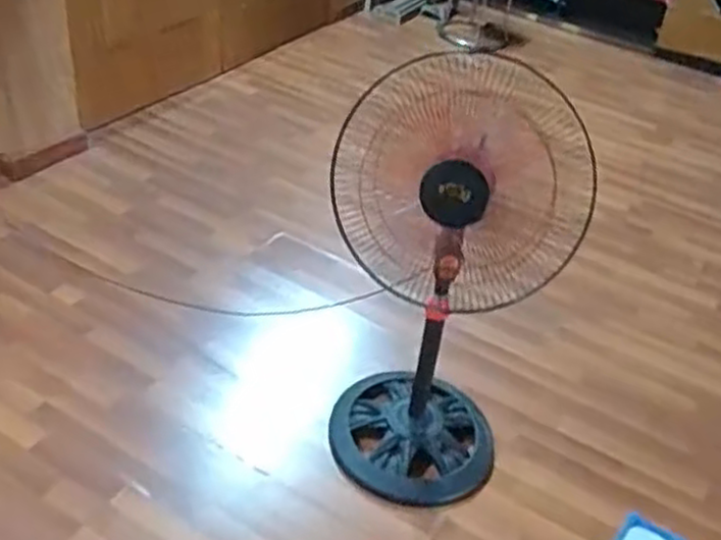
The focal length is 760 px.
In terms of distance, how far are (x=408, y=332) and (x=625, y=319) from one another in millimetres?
706

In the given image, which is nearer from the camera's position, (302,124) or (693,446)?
(693,446)

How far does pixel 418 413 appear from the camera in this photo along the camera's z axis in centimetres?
174.1

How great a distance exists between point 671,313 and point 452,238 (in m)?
1.10

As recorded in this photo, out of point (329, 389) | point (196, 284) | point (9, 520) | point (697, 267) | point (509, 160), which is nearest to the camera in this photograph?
point (509, 160)

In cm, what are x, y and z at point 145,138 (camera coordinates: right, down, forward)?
(-74.7, -45.9, 262.6)

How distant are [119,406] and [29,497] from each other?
11.92 inches

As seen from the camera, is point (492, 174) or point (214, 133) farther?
point (214, 133)

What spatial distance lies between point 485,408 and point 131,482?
834 mm

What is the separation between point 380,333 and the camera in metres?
1.91

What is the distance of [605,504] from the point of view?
1.67 metres

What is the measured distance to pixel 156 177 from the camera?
97.69 inches

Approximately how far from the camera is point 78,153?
2462 millimetres

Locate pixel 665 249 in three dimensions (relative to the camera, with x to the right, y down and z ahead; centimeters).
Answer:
(99.9, -6.9, 248.9)

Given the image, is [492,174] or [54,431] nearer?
[492,174]

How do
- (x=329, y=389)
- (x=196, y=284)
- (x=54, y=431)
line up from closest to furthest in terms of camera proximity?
1. (x=54, y=431)
2. (x=329, y=389)
3. (x=196, y=284)

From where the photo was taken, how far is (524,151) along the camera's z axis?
1224mm

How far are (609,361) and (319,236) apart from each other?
40.01 inches

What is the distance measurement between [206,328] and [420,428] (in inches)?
23.81

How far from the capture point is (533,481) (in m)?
1.71

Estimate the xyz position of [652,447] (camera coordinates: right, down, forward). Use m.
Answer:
(0.716, 0.437, 1.864)

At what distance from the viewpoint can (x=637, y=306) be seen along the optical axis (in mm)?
2222

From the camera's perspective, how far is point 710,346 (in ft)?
6.97
